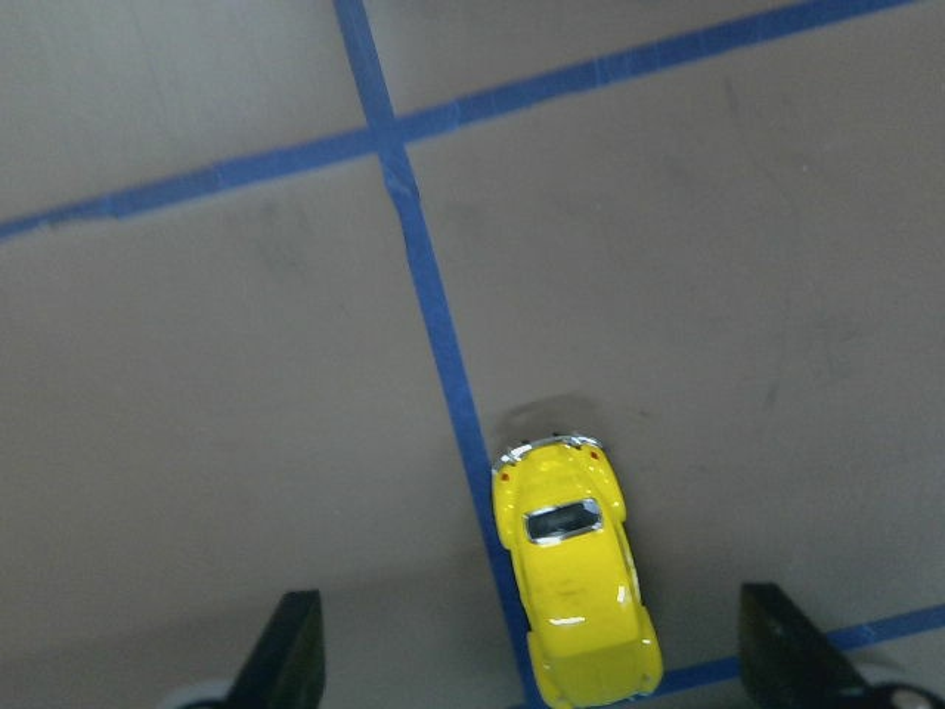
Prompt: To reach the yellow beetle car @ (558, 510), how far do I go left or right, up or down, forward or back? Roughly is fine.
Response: right by 1 inch, then up by 0 inches, then forward by 2 inches

